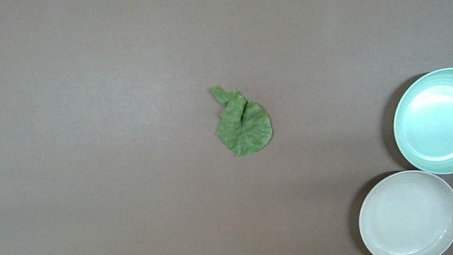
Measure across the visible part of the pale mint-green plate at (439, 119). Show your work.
Real size ≈ 19.6 cm
Opposite edges: (438, 70), (438, 173)
Size in pixels = 173 - 70 = 103 px
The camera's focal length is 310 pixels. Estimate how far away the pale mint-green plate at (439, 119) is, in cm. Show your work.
Distance from the camera = focal length × real size / size in pixels = 310 × 19.6 / 103 = 59.0 cm
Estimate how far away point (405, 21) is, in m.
0.574
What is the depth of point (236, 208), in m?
0.627
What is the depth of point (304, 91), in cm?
59.4
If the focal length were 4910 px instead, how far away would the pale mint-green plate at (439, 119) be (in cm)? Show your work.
Distance from the camera = focal length × real size / size in pixels = 4910 × 19.6 / 103 = 934.3 cm
